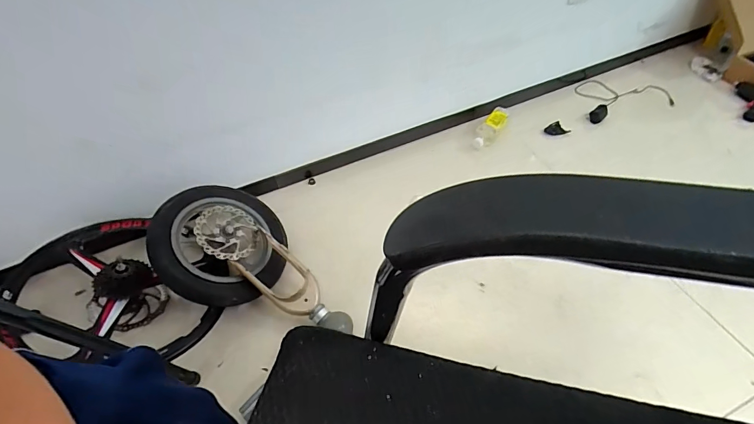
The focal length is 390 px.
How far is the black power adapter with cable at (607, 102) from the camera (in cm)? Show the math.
Opposite edges: (587, 117), (673, 98)
True size ≈ 29.3 cm
Size in the image = √((673 - 587)² + (117 - 98)²) = 88 px
Depth = focal length × true size / size in the image = 390 × 29.3 / 88 = 129.9 cm
